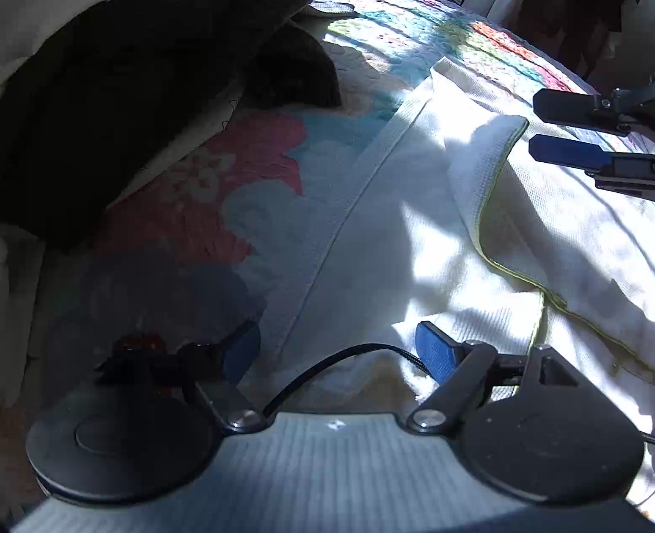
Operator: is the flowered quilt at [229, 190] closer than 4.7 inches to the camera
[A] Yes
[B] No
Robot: B
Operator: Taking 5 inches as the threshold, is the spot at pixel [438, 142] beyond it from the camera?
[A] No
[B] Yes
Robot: B
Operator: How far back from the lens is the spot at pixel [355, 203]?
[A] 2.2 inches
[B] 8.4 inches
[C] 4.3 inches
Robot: B
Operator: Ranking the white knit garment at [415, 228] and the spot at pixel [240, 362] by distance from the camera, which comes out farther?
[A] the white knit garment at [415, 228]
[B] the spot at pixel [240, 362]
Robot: A
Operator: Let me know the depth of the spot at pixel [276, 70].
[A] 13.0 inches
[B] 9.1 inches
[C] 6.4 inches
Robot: B
